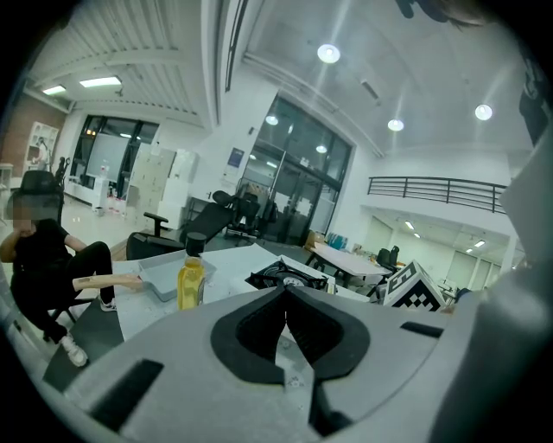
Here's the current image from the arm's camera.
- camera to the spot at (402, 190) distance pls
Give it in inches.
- 142.4 inches
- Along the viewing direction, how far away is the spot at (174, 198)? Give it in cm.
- 220.6 centimeters
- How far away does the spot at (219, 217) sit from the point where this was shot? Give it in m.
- 1.107 meters
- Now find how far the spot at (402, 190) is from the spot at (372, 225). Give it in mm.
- 2190 millimeters
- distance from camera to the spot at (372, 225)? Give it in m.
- 5.404 meters
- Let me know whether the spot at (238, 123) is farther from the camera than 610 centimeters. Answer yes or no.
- no
